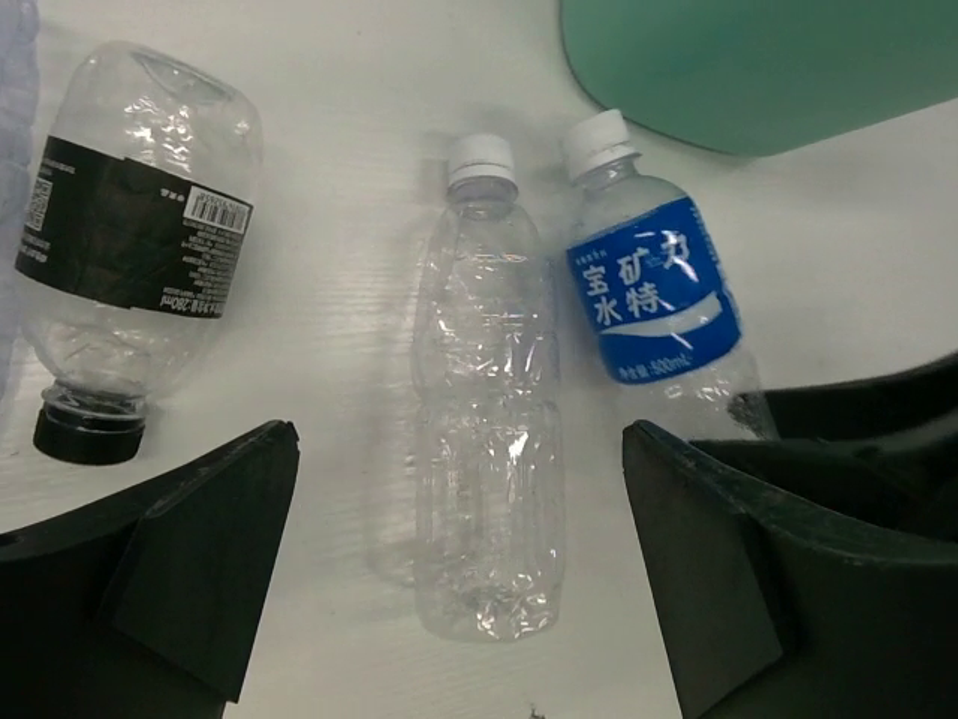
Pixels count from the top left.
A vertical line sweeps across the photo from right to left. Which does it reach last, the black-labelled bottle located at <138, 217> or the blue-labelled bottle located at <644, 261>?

the black-labelled bottle

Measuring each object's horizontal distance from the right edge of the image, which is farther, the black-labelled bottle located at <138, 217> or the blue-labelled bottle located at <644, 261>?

the black-labelled bottle

